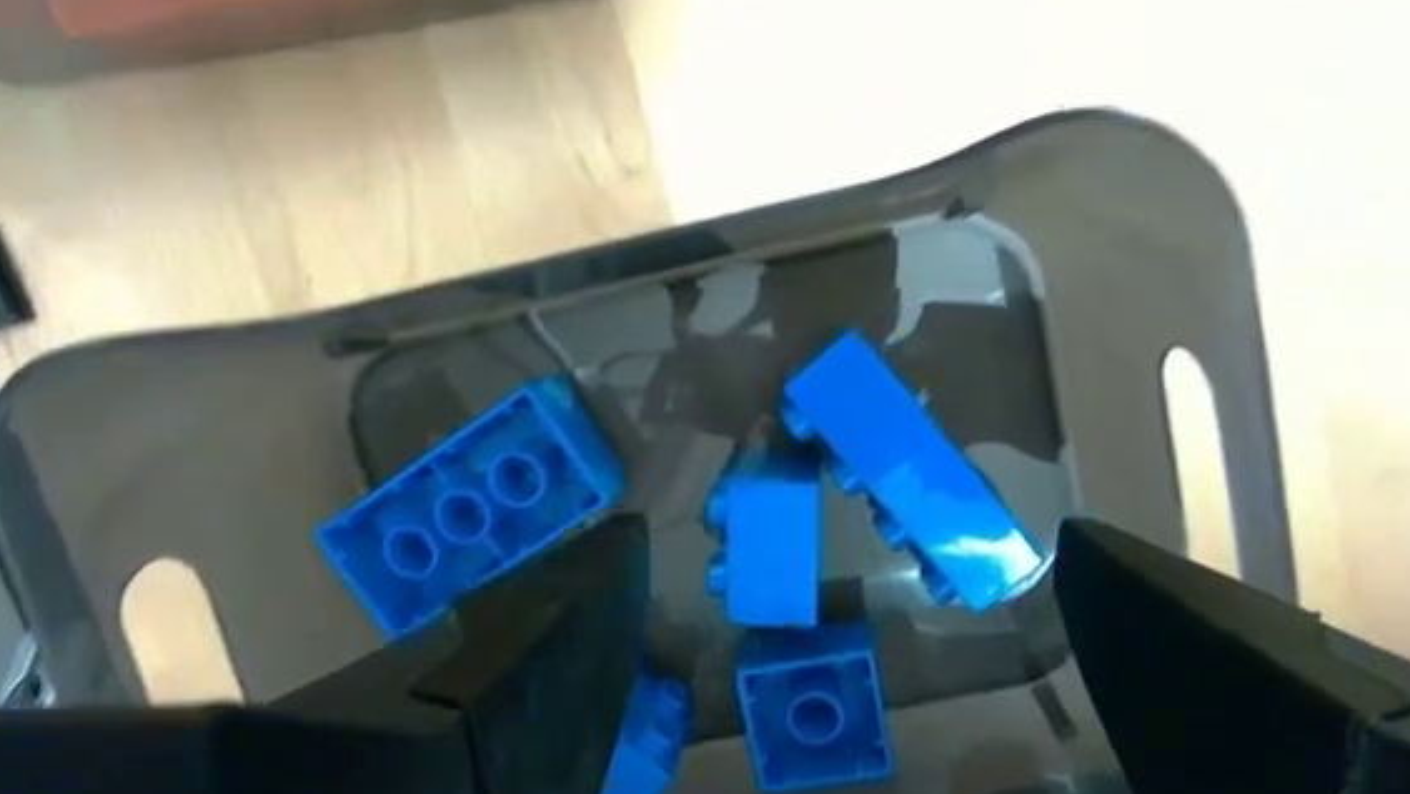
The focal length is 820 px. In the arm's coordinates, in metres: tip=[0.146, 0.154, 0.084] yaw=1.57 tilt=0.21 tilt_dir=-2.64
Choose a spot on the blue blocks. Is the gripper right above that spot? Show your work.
Blue blocks: pixel (459, 529)
Going straight down, the gripper lands at: (871, 445)
Gap right in the picture ≈ -0.093 m
Gap up in the picture ≈ -0.023 m
Picture right, in the arm's axes = (cos(yaw), sin(yaw)) = (cos(1.57), sin(1.57)) = (0.001, 1.000)
Picture up, in the arm's axes = (-sin(yaw), cos(yaw)) = (-1.000, 0.001)
Move = gap right · picture right + gap up · picture up = -0.093 · (0.001, 1.000) + (-0.023) · (-1.000, 0.001) = (0.023, -0.093) m
Target = tip + move = (0.146, 0.154) + (0.023, -0.093) = (0.169, 0.061) m
Length of the move = √(0.023² + (-0.093)²) = 0.096 m
Lined up (within 0.02 m)? 0.096 ≥ 0.02, so no
